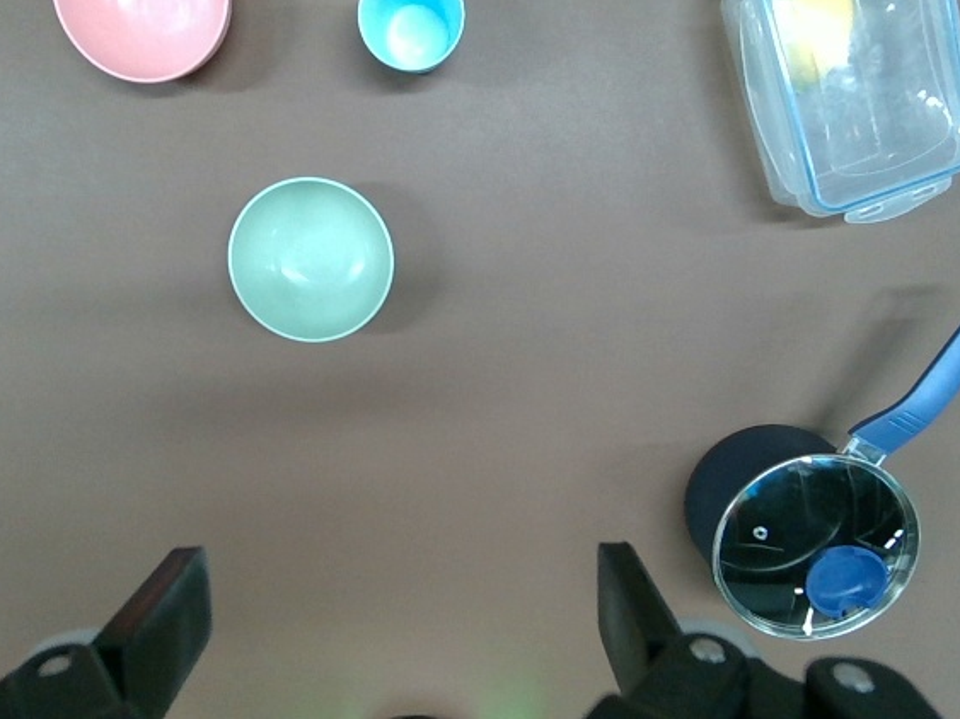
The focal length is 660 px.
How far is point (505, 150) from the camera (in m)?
0.57
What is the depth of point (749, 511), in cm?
55.1
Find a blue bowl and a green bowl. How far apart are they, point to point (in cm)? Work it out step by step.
Blue bowl: at (413, 2), depth ≈ 53.9 cm
Green bowl: at (311, 246), depth ≈ 56.8 cm
Gap in the image plane ≈ 21.7 cm
Depth gap = 56.8 − 53.9 = 2.9 cm
Total distance = √(gap in the image plane² + depth gap²) = √(21.7² + 2.9²) = 21.9 cm
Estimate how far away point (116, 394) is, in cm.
61.7
